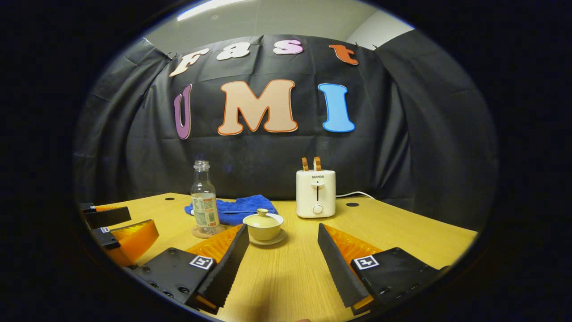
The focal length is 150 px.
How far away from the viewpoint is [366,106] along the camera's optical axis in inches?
24.92

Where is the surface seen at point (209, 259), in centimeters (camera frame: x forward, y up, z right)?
(6.5, -7.1, -5.1)

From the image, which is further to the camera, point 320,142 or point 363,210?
point 320,142

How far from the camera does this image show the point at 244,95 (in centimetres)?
61.7

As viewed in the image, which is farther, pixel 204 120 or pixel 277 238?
pixel 204 120

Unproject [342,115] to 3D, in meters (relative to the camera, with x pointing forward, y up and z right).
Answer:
(0.639, 0.281, 0.281)

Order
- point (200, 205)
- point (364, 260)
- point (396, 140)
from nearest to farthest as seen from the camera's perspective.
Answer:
point (364, 260) < point (200, 205) < point (396, 140)

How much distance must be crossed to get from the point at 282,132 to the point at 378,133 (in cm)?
50.6

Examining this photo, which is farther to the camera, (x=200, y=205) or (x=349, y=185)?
(x=349, y=185)

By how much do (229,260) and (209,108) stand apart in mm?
773

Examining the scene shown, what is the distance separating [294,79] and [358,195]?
784mm

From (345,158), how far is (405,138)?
1.451ft

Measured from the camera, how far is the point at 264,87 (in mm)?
630

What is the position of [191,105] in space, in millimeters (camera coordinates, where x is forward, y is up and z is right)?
(610, 378, -536)

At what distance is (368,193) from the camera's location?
0.66 metres

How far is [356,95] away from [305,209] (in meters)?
0.72

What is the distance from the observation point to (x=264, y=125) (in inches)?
25.09

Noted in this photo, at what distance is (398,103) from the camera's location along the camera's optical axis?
2.002 ft

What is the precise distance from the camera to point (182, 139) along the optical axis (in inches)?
24.99

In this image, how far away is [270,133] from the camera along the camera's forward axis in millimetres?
645

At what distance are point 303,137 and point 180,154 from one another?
0.69 m

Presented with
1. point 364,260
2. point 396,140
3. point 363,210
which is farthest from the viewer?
point 396,140

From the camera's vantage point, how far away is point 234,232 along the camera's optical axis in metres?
0.12
